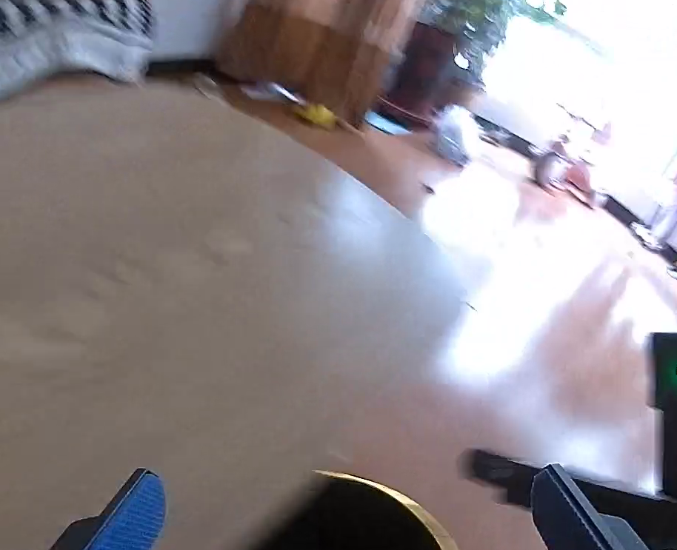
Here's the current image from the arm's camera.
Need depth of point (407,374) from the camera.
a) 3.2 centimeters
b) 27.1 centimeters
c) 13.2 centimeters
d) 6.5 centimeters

b) 27.1 centimeters

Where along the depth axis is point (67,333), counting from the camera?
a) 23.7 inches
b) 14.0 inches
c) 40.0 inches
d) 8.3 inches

d) 8.3 inches

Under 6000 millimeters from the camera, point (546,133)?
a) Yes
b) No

a) Yes

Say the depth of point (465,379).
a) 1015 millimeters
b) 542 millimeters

a) 1015 millimeters

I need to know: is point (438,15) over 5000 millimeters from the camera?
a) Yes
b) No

b) No

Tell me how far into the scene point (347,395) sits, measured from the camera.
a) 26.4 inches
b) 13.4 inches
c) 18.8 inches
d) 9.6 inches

d) 9.6 inches

